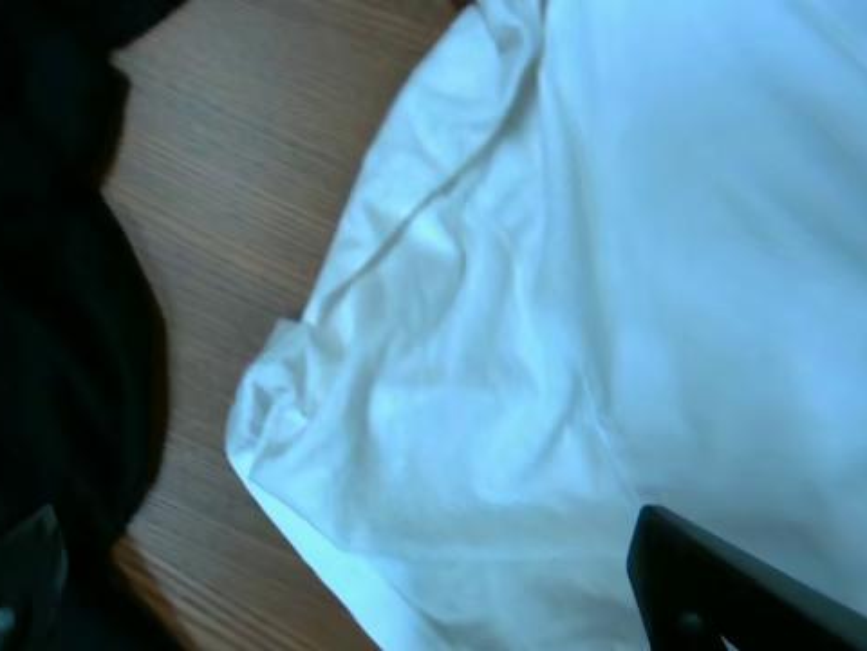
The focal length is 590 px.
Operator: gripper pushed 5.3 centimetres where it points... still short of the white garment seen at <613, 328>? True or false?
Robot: true
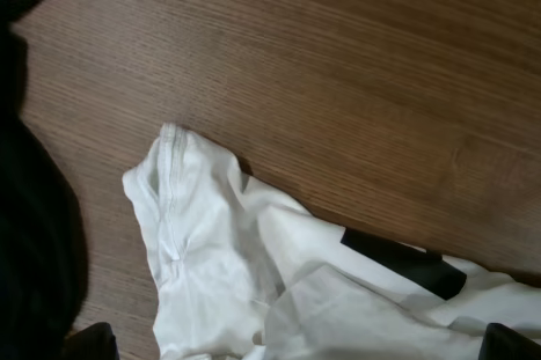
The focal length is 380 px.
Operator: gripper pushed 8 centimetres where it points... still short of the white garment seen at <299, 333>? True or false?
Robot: true
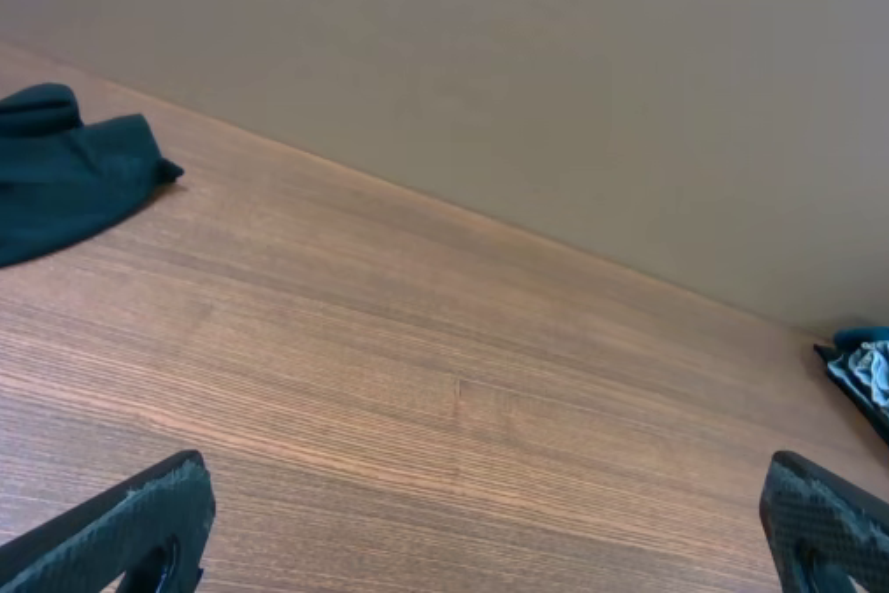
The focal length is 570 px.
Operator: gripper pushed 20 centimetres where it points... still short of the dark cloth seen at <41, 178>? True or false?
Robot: true
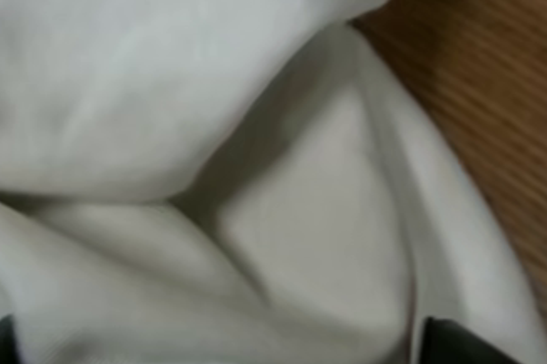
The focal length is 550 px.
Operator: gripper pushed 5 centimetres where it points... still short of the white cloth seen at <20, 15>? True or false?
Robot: false
